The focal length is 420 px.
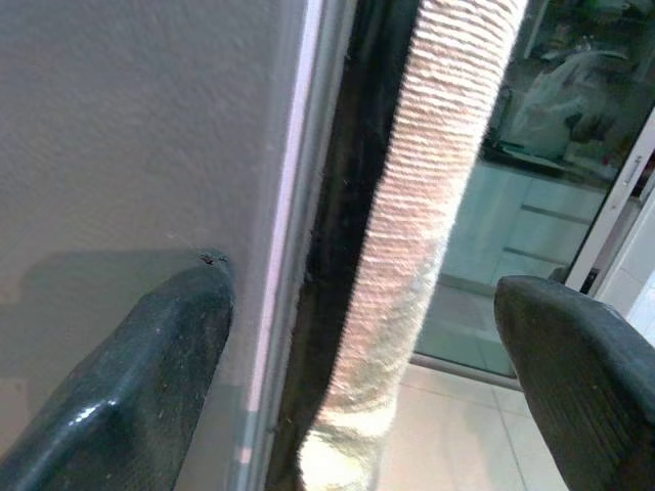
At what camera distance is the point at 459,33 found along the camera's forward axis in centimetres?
7.4

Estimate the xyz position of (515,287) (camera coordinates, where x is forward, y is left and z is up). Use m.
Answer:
(0.096, -0.042, -0.009)

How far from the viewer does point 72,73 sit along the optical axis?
83 millimetres

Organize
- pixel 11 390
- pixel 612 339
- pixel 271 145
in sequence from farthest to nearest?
pixel 11 390, pixel 271 145, pixel 612 339

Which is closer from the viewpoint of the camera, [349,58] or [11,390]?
[349,58]

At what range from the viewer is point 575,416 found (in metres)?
0.069

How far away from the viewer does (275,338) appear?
0.332 ft

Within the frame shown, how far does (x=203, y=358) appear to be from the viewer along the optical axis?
0.088 metres

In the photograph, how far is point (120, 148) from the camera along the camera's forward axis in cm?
8.9

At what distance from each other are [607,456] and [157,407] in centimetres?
6.9

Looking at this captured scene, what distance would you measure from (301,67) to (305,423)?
9.0cm

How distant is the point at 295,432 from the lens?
115 mm

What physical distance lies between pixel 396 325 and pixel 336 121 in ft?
0.169

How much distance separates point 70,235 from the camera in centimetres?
9.9

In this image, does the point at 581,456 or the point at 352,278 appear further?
the point at 352,278

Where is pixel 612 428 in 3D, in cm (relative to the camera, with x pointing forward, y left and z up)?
(6.0, -4.1, -2.7)

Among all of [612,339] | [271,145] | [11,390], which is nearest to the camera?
[612,339]

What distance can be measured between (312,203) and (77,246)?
0.060m

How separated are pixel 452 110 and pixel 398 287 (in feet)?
0.133

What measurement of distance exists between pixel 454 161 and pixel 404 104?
19mm

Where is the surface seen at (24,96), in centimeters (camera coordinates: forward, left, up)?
(8.6, 6.4, 3.1)

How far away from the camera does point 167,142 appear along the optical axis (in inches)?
3.46

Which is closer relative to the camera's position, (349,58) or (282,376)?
(349,58)
